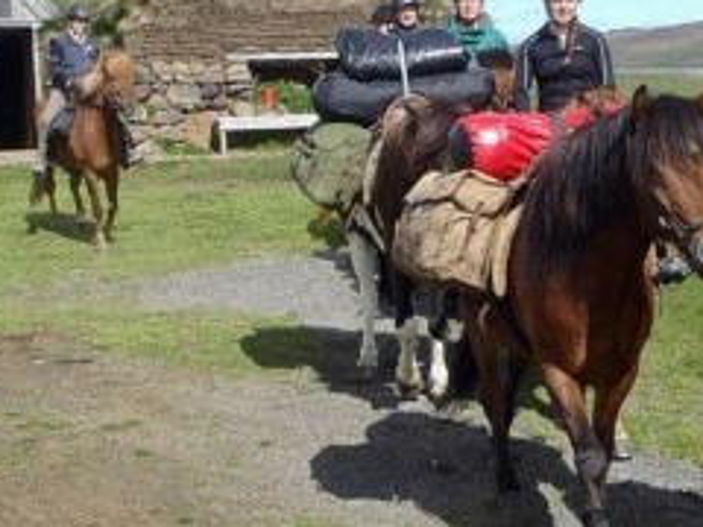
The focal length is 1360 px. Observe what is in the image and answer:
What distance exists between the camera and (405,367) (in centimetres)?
1025

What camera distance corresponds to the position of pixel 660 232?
241 inches

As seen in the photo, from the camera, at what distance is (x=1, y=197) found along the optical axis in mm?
22672

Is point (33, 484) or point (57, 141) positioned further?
point (57, 141)

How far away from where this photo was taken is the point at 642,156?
241 inches

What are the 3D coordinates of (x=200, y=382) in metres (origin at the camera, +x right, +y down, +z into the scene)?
(-1.13, 0.90, 10.73)

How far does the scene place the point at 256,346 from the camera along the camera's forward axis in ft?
39.2

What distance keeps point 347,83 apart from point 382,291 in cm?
179

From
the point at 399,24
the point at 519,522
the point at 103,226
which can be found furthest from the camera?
the point at 103,226

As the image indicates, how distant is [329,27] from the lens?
97.2ft

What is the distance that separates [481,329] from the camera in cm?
778

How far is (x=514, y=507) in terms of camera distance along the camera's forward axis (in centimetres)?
793

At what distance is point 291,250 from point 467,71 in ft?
21.7

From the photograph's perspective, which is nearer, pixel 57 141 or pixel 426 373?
pixel 426 373

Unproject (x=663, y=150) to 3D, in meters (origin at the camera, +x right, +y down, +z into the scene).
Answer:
(1.41, -0.51, 6.00)

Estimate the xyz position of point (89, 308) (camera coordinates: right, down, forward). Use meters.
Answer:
(-2.51, 0.42, 13.71)

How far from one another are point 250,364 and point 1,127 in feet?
78.1

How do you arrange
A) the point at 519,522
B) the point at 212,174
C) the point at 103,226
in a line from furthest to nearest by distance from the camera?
the point at 212,174 > the point at 103,226 > the point at 519,522

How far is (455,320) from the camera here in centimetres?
915

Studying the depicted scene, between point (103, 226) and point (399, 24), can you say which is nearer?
point (399, 24)

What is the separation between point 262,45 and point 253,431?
2091cm

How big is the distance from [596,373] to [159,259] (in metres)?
10.4

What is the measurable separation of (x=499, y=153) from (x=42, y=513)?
3.33m
